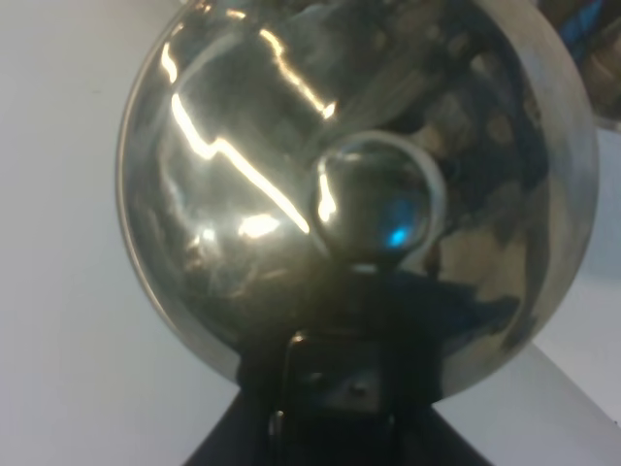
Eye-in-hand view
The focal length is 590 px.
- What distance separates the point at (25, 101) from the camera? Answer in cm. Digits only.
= 38.5
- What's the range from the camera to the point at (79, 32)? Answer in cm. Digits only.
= 39.2
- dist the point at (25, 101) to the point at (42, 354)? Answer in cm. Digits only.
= 16.2
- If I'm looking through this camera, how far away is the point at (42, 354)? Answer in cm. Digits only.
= 36.5
